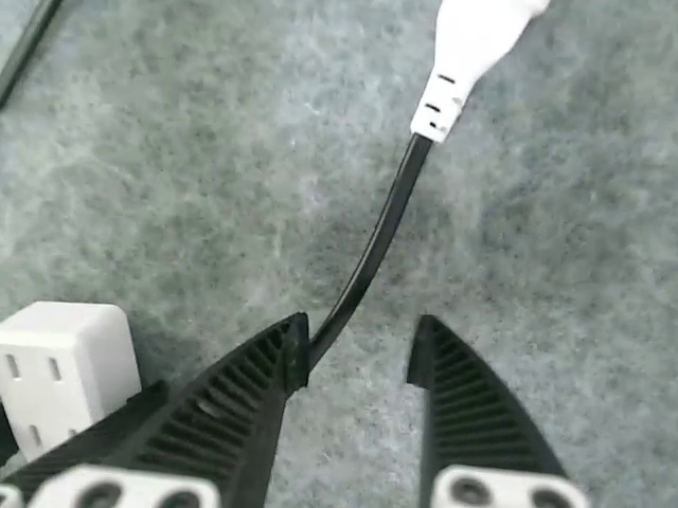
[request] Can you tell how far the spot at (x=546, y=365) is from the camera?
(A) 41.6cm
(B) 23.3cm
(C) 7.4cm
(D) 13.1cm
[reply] D
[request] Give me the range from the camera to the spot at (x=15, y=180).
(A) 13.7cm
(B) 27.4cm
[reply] A
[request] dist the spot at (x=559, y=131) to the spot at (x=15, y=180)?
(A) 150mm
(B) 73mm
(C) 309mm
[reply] A
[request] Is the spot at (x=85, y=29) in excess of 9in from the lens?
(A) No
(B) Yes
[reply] A
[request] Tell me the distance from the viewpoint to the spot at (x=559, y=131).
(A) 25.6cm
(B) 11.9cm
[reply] B
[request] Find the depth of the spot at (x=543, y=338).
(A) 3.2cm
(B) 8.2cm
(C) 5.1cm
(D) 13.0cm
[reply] D
